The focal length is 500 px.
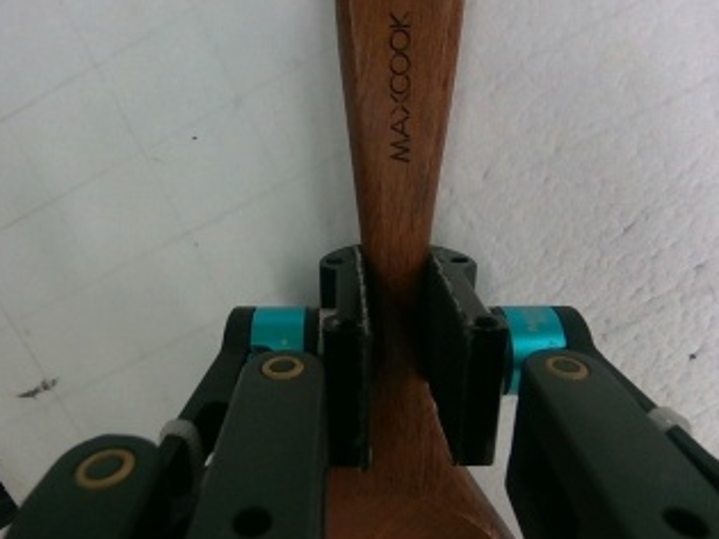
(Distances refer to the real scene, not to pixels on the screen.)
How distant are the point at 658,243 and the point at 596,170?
0.02 metres

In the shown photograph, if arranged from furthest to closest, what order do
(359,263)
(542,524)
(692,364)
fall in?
(692,364)
(359,263)
(542,524)

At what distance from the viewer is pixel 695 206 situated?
0.10m

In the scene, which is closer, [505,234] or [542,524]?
[542,524]

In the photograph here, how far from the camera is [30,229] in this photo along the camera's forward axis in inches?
4.19

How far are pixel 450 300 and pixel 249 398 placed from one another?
34 mm

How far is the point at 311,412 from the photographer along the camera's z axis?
0.06 meters

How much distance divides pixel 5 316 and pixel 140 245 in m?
0.04

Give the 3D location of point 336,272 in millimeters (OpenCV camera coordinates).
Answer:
(-4, 1, 83)

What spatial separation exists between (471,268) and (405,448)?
0.04m

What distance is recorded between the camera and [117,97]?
101 mm

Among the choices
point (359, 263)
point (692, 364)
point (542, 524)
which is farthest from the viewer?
point (692, 364)

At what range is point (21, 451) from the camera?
4.61 inches

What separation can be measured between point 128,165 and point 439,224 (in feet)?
0.22

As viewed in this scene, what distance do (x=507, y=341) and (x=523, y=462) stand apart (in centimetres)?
1.7

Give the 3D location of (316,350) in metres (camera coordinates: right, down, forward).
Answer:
(-0.007, 0.013, 0.080)

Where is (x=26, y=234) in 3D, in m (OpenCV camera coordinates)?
(-0.074, -0.008, 0.107)

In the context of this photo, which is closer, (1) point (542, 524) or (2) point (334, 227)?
(1) point (542, 524)

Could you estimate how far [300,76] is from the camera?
9.9 cm

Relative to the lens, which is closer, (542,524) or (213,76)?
(542,524)

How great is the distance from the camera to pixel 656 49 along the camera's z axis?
3.83 inches

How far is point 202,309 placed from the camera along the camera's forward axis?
4.30 inches

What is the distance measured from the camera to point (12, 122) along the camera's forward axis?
10.2 centimetres
